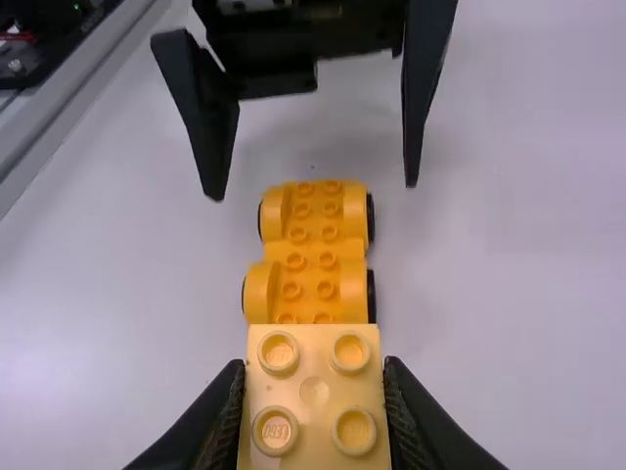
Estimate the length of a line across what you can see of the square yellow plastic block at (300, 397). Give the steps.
Real span ≈ 3.2 cm
Edges: (245, 397), (382, 397)
Span in the image = 382 - 245 = 137 px
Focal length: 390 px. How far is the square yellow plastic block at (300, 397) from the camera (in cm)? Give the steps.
Distance = focal length × real span / span in the image = 390 × 3.2 / 137 = 9.1 cm
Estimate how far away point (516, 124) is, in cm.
24.9
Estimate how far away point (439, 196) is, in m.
0.225
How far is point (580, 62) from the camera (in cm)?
27.6
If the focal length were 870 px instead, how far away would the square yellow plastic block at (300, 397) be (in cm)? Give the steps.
Distance = focal length × real span / span in the image = 870 × 3.2 / 137 = 20.3 cm
